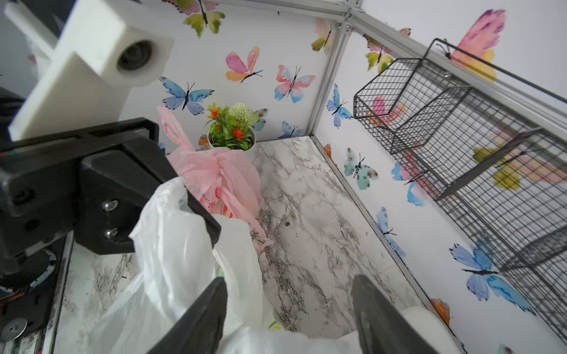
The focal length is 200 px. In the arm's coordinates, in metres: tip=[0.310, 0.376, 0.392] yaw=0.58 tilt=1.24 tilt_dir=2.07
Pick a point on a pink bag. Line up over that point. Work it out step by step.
Pink bag: pixel (221, 180)
Spot straight below the gripper: below the image
Gap right in the image ≈ -0.088 m
Gap up in the image ≈ 0.249 m
Image right, in the arm's axes = (cos(yaw), sin(yaw)) = (cos(0.58), sin(0.58)) = (0.836, 0.548)
Image up, in the arm's axes = (-sin(yaw), cos(yaw)) = (-0.548, 0.836)
Move = gap right × image right + gap up × image up = -0.088 × (0.836, 0.548) + 0.249 × (-0.548, 0.836) = (-0.210, 0.160) m
New position = tip + move = (0.310, 0.376) + (-0.210, 0.160) = (0.100, 0.536) m
Distance to move = √((-0.210)² + 0.160²) = 0.264 m
Lined up to begin with (within 0.02 m)? 0.264 ≥ 0.02, so no
